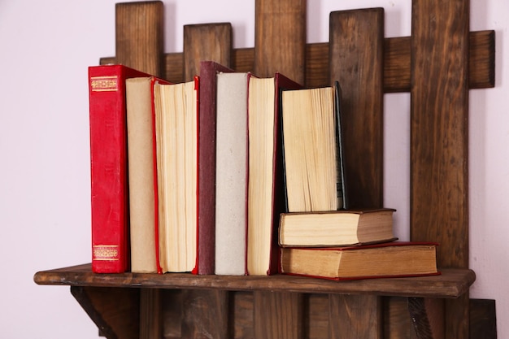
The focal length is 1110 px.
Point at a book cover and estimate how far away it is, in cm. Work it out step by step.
Position in the image: (207, 166)
Endpoints: (204, 273), (209, 62)
Apparent span = sqrt((209 - 204)^2 + (273 - 62)^2) = 211 px
Real span ≈ 21.5 cm
Depth = focal length * real span / apparent span = 1110 * 21.5 / 211 = 113.1 cm
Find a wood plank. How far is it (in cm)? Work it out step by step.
Position in the image: (268, 283)
Endpoints: (34, 276), (467, 286)
Apparent span = sqrt((467 - 34)^2 + (286 - 276)^2) = 433 px
Real span ≈ 42.6 cm
Depth = focal length * real span / apparent span = 1110 * 42.6 / 433 = 109.2 cm
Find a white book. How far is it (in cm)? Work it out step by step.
Position in the image: (231, 173)
Endpoints: (229, 274), (232, 72)
Apparent span = sqrt((232 - 229)^2 + (274 - 72)^2) = 202 px
Real span ≈ 20.4 cm
Depth = focal length * real span / apparent span = 1110 * 20.4 / 202 = 112.1 cm
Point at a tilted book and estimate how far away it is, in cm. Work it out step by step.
Position in the image: (110, 167)
Endpoints: (108, 65), (110, 271)
Apparent span = sqrt((110 - 108)^2 + (271 - 65)^2) = 206 px
Real span ≈ 21.4 cm
Depth = focal length * real span / apparent span = 1110 * 21.4 / 206 = 115.3 cm
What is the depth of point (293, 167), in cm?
111.7
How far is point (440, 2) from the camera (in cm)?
120.1
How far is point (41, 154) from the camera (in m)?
1.370
